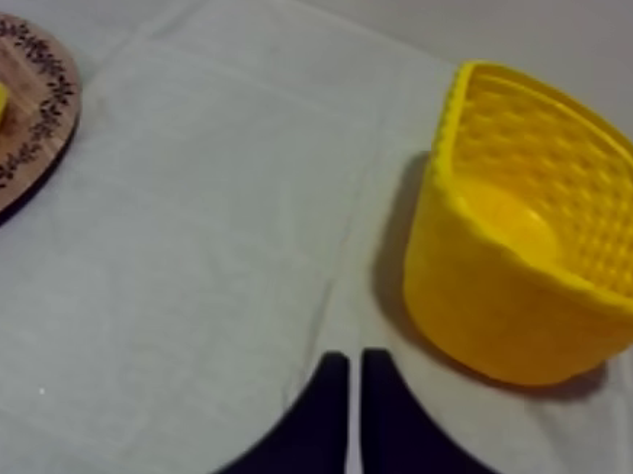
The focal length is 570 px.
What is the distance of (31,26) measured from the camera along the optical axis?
441mm

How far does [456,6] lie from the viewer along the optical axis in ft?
1.934

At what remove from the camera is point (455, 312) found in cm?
30.4

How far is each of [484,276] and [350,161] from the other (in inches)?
7.80

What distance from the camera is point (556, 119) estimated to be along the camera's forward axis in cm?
42.0

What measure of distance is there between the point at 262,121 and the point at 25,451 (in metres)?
0.309

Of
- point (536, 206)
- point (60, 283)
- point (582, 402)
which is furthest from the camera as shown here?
point (536, 206)

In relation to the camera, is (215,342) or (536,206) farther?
(536,206)

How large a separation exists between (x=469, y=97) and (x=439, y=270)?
175 mm

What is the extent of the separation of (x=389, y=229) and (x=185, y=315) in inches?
6.50

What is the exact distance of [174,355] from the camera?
29.1 centimetres

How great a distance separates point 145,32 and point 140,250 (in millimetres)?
273

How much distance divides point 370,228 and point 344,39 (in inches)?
11.40

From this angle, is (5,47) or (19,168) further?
(5,47)

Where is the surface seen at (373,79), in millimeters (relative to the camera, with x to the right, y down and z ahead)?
(56, -158, 548)

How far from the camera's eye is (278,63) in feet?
1.718

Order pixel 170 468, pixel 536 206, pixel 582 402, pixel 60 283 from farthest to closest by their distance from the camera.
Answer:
pixel 536 206 > pixel 582 402 > pixel 60 283 > pixel 170 468

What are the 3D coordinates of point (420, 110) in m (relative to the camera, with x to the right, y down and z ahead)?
(0.099, -0.123, 0.531)

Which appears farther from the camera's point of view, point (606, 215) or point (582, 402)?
point (606, 215)

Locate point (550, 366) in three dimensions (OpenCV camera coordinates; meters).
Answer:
(0.137, 0.077, 0.306)

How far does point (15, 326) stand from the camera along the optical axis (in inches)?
10.76

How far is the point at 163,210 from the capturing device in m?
0.358

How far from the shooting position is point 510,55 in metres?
0.606
